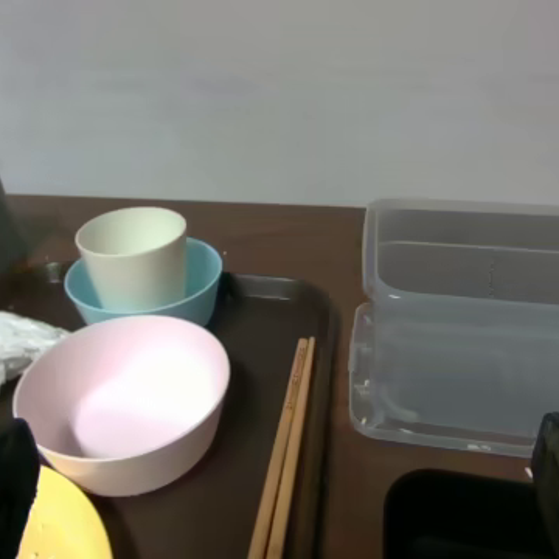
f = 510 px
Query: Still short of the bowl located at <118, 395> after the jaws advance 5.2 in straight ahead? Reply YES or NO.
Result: YES
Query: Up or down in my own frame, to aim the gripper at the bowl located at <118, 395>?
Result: You'd move down.
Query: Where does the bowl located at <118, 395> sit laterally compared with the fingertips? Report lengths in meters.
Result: Just about 0.104 m to the left.
